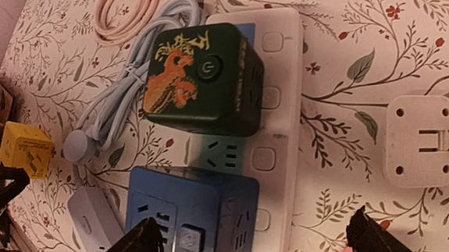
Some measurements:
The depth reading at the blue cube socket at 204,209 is 5 in.
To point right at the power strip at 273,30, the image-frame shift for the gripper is up.
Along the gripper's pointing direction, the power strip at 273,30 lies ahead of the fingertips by 5 in.
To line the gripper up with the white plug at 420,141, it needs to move 5 in to the right.
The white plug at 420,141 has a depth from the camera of 6 in.
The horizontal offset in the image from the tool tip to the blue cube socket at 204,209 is 1 in to the left.
